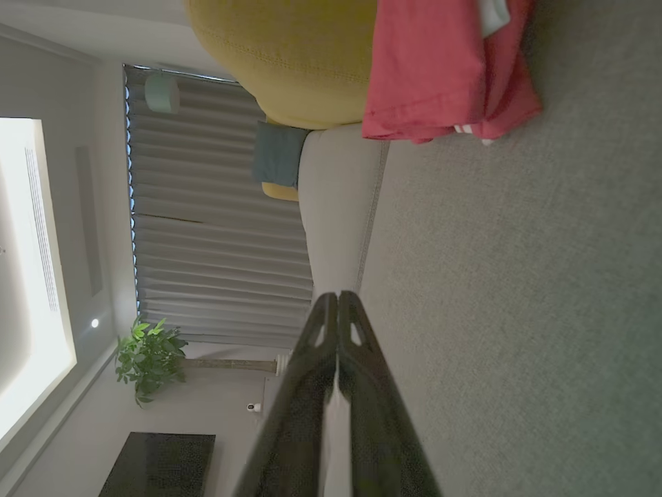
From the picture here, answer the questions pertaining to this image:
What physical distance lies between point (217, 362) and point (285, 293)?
3.618 feet

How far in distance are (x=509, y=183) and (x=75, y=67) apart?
388.6 cm

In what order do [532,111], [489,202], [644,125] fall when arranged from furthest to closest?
[489,202] → [532,111] → [644,125]

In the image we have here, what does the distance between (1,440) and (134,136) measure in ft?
9.12

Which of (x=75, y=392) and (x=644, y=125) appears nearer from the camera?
(x=644, y=125)

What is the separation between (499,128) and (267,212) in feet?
12.38

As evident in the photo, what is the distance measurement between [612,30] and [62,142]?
12.328 feet

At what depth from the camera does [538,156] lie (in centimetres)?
15.7

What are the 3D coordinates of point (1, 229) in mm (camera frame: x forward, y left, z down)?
(2346, 2305, -136)

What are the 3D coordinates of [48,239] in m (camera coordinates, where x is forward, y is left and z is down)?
(2.768, 2.309, -0.077)

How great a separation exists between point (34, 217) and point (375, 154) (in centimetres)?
312.3

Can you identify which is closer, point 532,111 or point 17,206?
point 532,111

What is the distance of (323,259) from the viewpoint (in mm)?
883

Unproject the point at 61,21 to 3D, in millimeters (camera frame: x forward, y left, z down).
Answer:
(1804, 1401, -1185)

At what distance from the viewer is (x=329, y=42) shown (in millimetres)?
486

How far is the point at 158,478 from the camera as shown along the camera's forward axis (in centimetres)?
235.6

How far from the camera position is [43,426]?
2717 millimetres

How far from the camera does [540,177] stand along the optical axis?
153mm

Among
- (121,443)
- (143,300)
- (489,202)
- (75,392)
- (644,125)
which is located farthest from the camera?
(143,300)

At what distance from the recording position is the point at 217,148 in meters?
3.58

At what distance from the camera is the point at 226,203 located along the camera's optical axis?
147.78 inches

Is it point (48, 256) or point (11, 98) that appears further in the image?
point (48, 256)

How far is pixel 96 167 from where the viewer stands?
3.43m
